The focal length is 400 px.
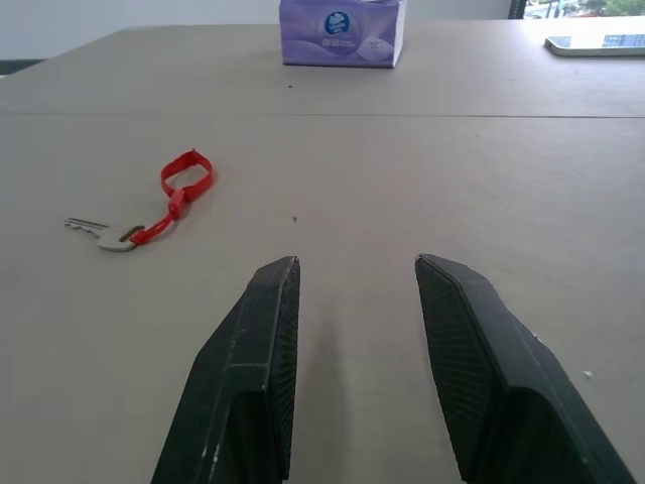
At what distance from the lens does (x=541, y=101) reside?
30.3cm

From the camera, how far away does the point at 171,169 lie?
0.741 feet

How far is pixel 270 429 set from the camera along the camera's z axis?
67 millimetres

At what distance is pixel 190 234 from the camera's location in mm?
180

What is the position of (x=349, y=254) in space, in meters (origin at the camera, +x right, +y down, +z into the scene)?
(0.011, 0.004, 0.162)

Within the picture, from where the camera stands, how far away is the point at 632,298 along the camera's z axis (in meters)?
0.138

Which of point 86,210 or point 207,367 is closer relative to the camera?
point 207,367

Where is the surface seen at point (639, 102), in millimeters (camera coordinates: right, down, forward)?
(241, -108, 297)

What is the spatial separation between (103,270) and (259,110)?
0.185 metres

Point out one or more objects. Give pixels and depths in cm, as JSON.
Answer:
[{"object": "keychain", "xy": [181, 186], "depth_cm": 21.8}]

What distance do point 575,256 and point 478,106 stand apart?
0.585ft

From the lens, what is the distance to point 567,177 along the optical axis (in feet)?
0.681

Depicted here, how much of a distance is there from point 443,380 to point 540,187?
14.9 cm

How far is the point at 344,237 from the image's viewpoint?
0.563ft

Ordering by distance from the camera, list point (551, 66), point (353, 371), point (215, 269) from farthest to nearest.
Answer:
point (551, 66) > point (215, 269) > point (353, 371)

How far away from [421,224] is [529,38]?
45.1cm

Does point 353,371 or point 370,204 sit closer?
point 353,371

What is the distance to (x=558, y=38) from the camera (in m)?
0.464
